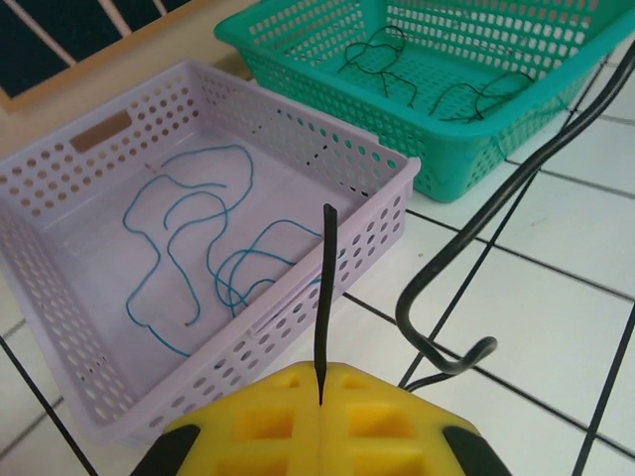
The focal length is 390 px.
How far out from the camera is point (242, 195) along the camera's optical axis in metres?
0.398

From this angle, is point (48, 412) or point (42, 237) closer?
point (48, 412)

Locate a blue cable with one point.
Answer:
(162, 255)

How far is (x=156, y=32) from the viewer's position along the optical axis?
18.69 inches

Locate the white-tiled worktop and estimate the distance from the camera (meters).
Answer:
(556, 327), 0.260 meters

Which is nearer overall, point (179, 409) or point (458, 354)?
point (179, 409)

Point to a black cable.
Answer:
[324,288]

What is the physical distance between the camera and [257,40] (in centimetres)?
45.9

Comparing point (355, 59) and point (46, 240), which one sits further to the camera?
point (355, 59)

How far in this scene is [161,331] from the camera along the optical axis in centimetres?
31.1

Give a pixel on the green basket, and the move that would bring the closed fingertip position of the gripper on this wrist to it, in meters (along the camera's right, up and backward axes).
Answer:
(327, 94), offset (0.009, 0.153, -0.225)

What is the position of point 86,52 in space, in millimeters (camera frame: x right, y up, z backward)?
(-251, 207, -426)

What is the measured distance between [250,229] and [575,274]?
265 millimetres

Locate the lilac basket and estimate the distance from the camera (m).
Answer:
(377, 228), 0.284 m

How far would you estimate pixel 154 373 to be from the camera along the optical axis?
0.287 m

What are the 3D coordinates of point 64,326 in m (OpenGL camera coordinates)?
(-0.175, -0.061, -0.272)

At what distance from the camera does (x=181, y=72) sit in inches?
17.69

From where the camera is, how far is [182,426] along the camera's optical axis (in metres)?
0.064

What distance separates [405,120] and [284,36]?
294mm

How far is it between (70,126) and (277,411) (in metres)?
0.434

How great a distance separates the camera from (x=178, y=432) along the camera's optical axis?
0.063m
